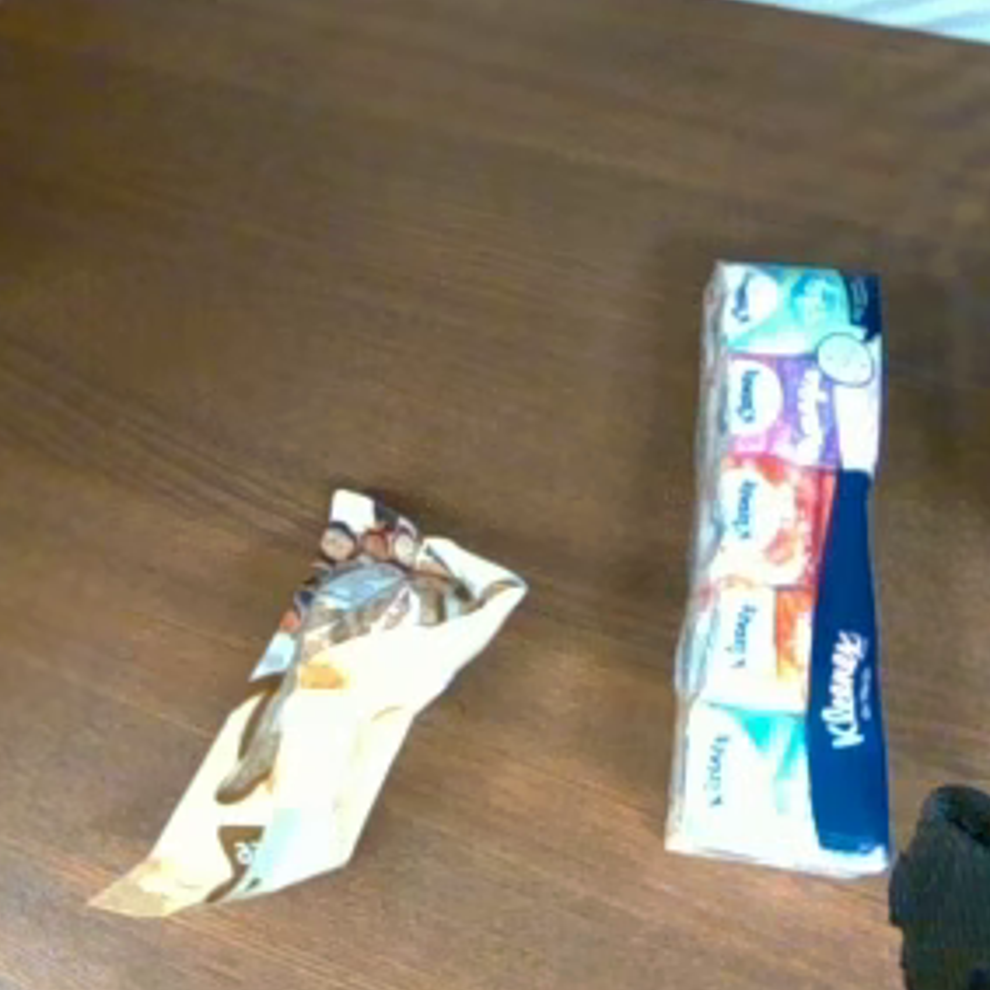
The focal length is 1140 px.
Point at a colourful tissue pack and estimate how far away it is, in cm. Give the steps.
Position in the image: (785, 743)
Opposite edges: (694, 568), (869, 568)
Apparent size = 869 - 694 = 175 px
Real size: about 6.8 cm
Depth = focal length * real size / apparent size = 1140 * 6.8 / 175 = 44.3 cm
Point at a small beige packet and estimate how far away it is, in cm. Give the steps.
Position in the image: (404, 603)
Opposite edges: (215, 900), (431, 540)
Apparent size = sqrt((431 - 215)^2 + (900 - 540)^2) = 420 px
Real size: about 17.5 cm
Depth = focal length * real size / apparent size = 1140 * 17.5 / 420 = 47.5 cm
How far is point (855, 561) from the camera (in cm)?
45.7
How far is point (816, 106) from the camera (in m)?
0.64
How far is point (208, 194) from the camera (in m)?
0.68
